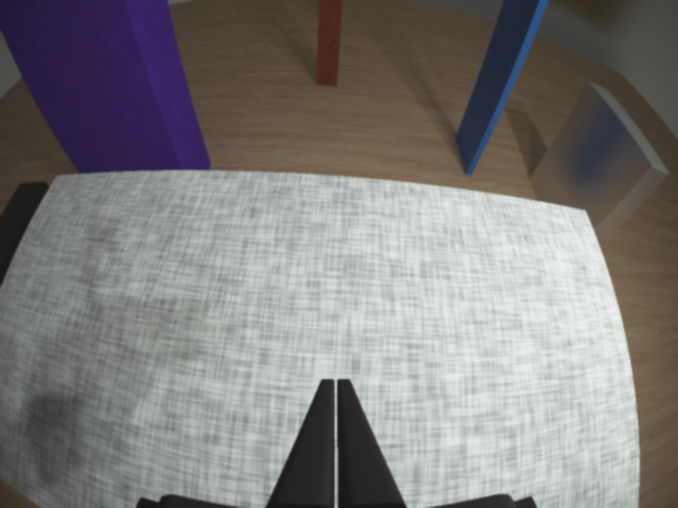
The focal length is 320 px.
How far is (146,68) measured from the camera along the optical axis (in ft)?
2.425

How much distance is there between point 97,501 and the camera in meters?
0.213

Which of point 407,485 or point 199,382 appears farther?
point 199,382

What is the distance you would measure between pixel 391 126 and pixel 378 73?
62.7 centimetres

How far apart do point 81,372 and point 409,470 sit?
399mm

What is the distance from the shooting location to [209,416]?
0.942 ft

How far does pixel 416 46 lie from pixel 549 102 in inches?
47.63

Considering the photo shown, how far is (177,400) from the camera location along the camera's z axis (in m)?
0.292

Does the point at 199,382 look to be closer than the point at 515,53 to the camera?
Yes

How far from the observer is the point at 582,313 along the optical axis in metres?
0.367

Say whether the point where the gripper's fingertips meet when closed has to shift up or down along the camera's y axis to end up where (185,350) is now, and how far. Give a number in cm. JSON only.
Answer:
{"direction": "down", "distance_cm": 4.6}

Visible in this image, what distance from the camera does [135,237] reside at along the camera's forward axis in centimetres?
39.1

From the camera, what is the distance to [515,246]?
41.9 cm

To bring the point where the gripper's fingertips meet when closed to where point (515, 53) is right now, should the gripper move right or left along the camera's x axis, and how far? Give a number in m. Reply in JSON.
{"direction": "right", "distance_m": 0.659}

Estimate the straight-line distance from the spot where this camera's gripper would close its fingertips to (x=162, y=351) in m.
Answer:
0.269

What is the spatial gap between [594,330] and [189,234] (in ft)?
1.935

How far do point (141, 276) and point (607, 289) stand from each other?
27.17 inches

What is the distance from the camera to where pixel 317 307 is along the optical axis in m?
0.359

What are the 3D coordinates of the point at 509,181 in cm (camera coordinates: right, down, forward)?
(87.8, -37.5, 147.4)

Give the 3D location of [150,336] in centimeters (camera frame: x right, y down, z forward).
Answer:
(-22.1, 9.6, 32.5)

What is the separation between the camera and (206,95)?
1729mm

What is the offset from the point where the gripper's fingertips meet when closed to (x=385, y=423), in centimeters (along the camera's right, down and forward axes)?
(4.9, 11.2, 15.2)

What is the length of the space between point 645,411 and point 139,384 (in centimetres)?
182.1

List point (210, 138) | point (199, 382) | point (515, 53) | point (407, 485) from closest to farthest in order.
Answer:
point (407, 485) → point (199, 382) → point (515, 53) → point (210, 138)

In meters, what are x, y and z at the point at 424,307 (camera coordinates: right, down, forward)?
(0.100, 0.063, 0.365)

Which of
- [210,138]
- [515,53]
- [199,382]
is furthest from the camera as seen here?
[210,138]

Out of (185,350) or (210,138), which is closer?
(185,350)
